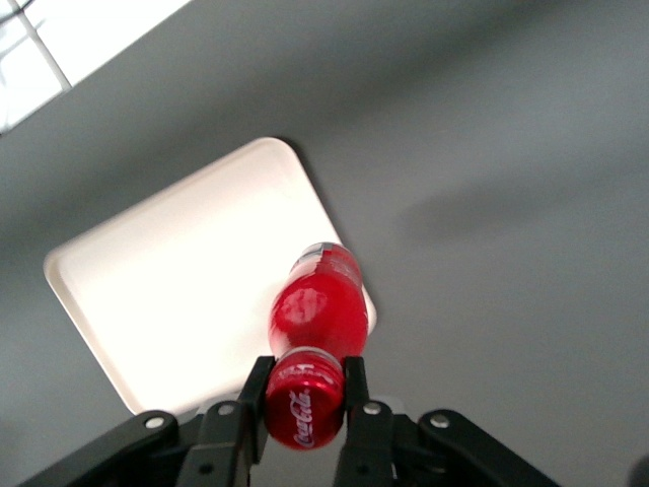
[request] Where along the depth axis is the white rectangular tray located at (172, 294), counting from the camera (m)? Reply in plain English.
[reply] 0.488 metres, roughly.
